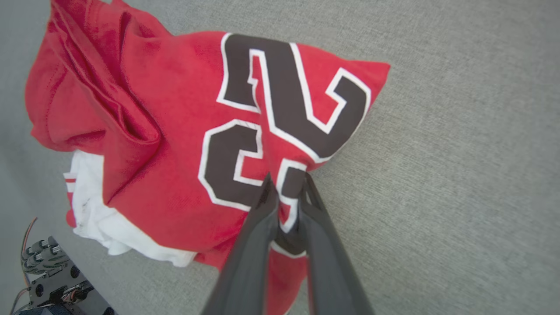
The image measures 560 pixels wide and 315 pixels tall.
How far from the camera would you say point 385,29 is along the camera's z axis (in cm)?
15.4

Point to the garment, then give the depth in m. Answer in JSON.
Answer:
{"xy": [174, 131], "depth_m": 0.117}

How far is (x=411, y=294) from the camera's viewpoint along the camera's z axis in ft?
0.393

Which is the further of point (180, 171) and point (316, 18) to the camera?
point (316, 18)

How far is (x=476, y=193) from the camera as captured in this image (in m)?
0.121

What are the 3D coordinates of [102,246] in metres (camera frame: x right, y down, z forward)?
(-0.155, 0.079, 0.184)

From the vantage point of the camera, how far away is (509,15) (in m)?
0.142

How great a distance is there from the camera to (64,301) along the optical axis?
0.422 m

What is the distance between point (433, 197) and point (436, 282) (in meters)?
0.048

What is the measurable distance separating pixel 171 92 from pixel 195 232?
7.8 cm

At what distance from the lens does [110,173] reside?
12.8 centimetres

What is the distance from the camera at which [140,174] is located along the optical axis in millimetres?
131

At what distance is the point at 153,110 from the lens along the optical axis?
0.394 feet

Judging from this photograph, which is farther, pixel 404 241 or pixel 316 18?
pixel 316 18

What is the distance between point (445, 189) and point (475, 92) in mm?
67

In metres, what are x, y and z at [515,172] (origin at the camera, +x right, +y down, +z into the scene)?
(0.141, 0.009, 0.120)

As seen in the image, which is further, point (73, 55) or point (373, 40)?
point (373, 40)
